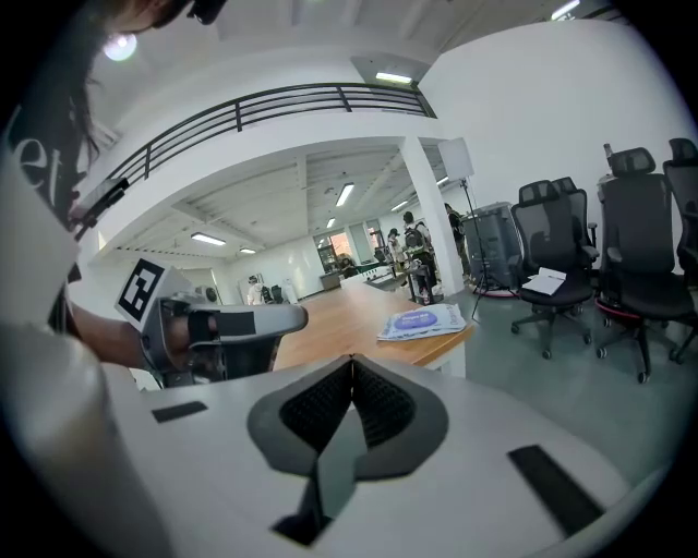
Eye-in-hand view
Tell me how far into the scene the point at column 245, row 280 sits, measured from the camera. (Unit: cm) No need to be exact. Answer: 499 centimeters.
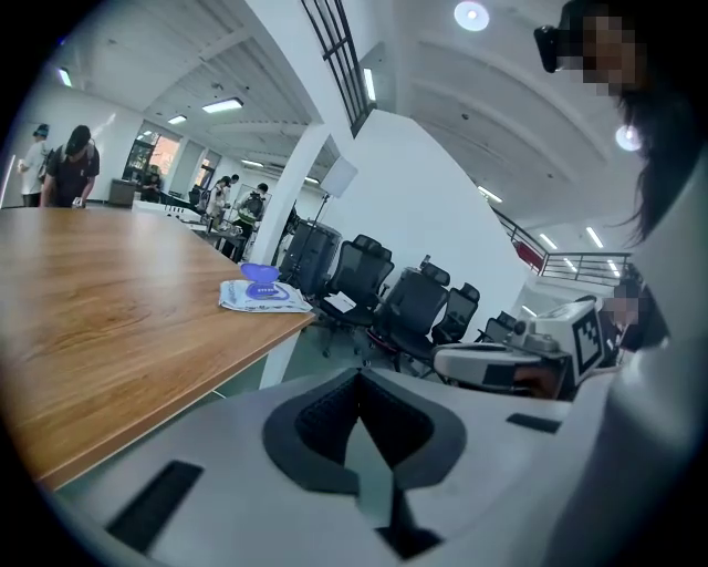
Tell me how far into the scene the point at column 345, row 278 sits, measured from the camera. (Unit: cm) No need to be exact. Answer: 184 centimeters.
